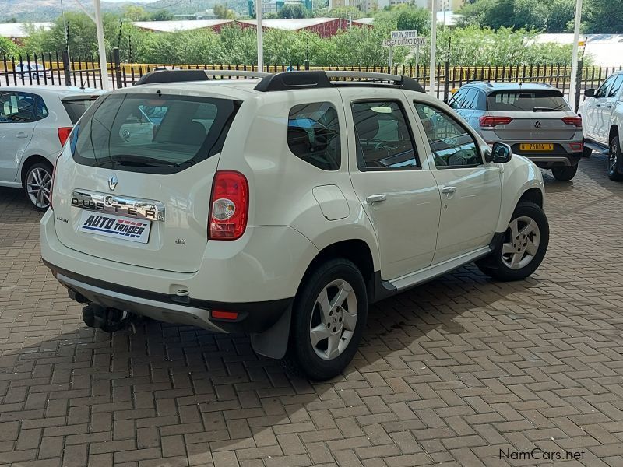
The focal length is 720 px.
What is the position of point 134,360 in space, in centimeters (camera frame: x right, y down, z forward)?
(-118, 85, 479)

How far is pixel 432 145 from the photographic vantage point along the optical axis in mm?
5398

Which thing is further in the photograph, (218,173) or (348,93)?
(348,93)

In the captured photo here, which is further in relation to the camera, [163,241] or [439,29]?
[439,29]

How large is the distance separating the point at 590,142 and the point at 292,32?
134 ft

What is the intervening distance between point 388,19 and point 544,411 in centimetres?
7946

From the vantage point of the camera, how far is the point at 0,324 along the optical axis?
545 cm

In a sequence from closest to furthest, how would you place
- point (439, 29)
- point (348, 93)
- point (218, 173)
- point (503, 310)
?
1. point (218, 173)
2. point (348, 93)
3. point (503, 310)
4. point (439, 29)

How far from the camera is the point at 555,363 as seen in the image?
191 inches

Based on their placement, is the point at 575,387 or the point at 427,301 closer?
the point at 575,387

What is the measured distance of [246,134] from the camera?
397 centimetres

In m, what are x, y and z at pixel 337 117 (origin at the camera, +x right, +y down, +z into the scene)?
(0.17, -0.74, 4.58)

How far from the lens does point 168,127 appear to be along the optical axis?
13.8 ft

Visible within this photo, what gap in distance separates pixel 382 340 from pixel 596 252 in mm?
3703

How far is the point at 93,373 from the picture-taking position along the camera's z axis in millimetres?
4586

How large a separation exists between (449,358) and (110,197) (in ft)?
8.10

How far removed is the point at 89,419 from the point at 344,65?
3699 centimetres

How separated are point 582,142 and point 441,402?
9013mm

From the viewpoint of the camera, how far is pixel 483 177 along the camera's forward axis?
5.86m

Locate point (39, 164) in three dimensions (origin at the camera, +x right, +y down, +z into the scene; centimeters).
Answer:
(-365, -92, 966)

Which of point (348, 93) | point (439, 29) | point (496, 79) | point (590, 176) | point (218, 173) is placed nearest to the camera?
point (218, 173)

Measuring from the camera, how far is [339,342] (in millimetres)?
4590

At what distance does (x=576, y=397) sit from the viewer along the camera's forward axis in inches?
171
